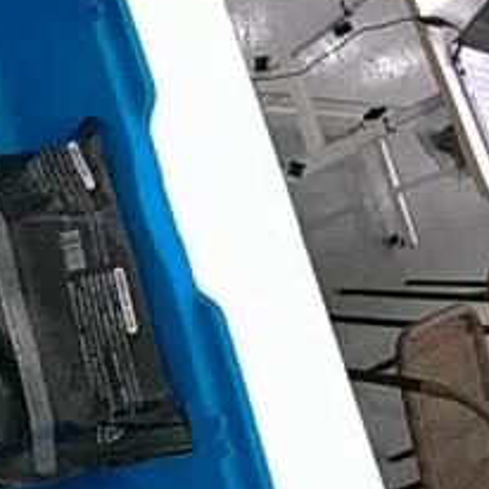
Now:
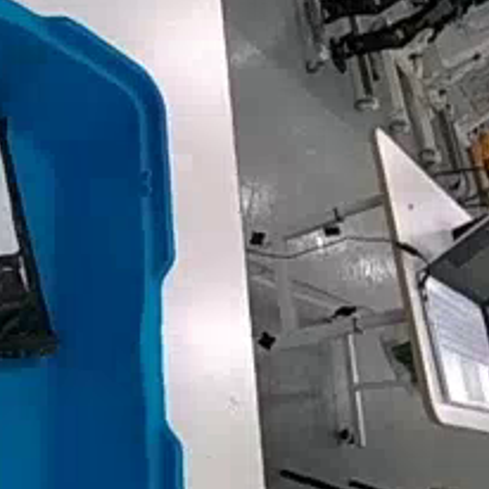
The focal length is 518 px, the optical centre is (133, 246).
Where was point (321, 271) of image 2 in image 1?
[339, 80]
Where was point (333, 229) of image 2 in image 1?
[344, 25]
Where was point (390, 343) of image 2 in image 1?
[427, 134]
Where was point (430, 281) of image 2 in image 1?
[465, 52]
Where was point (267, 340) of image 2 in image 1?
[295, 168]
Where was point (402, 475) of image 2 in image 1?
[460, 263]
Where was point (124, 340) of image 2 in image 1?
[120, 203]
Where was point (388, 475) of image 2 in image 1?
[444, 266]
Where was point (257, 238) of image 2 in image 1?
[261, 63]
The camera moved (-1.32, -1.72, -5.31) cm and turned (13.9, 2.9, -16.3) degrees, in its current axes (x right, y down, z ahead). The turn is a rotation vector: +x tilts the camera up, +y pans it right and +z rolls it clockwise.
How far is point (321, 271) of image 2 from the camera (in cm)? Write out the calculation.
Same point in image 1: (339, 80)
Lens distortion: small
Without the rotation = (339, 80) rotated by (-13.9, -2.9, 16.3) degrees = (322, 268)
Parallax in y = 268 - 271 = -3 px, too small to triangulate
Estimated depth ≈ 236.8 cm
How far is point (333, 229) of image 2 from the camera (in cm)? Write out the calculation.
Same point in image 1: (344, 25)
Lens distortion: small
Without the rotation = (344, 25) rotated by (-13.9, -2.9, 16.3) degrees = (336, 221)
Parallax in y = 221 - 229 = -8 px, too small to triangulate
Estimated depth ≈ 122.6 cm
